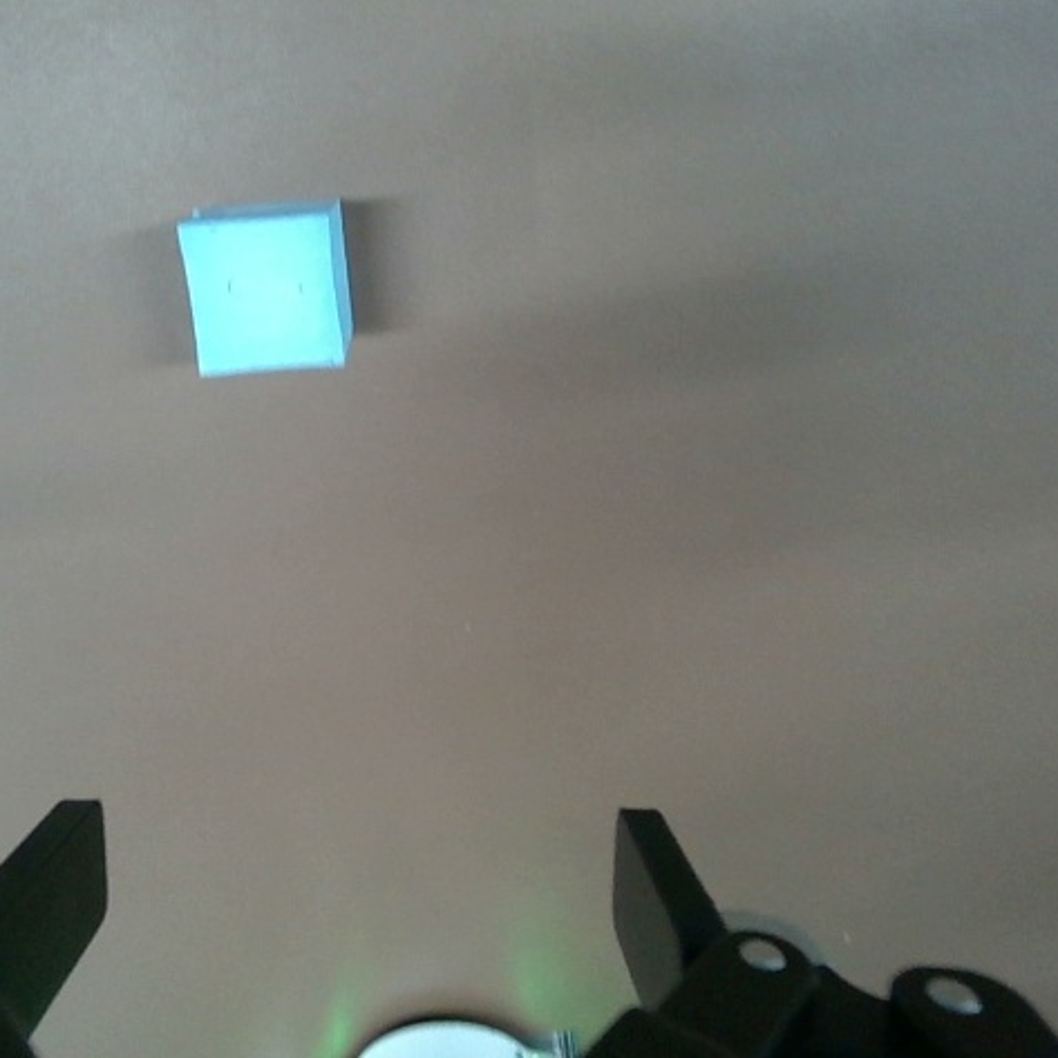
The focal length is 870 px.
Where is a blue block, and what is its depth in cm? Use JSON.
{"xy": [267, 276], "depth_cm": 33.7}
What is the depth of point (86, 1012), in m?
0.62
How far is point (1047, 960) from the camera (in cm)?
61.4
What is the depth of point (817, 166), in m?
0.37
